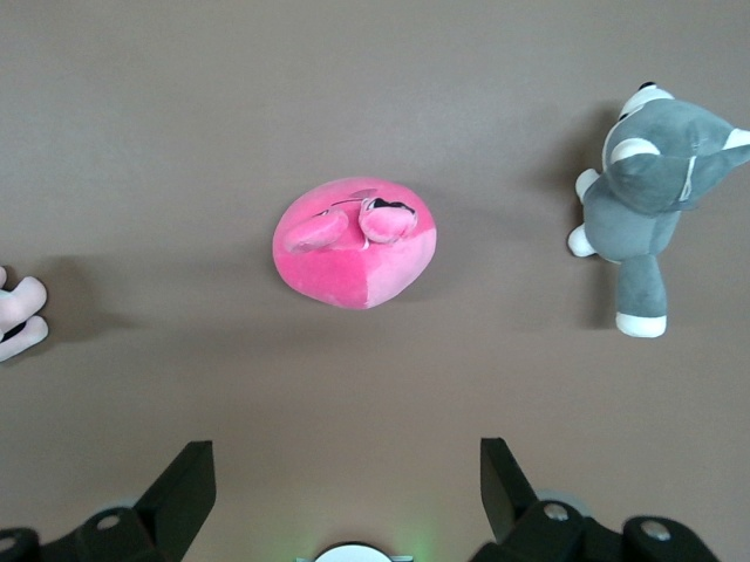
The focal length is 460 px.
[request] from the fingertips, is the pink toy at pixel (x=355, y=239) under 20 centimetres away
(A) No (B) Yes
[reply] A
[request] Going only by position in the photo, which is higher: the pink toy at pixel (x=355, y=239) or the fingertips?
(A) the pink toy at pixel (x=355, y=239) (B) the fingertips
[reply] A
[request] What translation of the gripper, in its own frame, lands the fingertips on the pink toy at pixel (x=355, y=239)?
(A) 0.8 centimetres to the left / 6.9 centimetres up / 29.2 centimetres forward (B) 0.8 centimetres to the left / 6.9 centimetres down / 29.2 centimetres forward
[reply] A
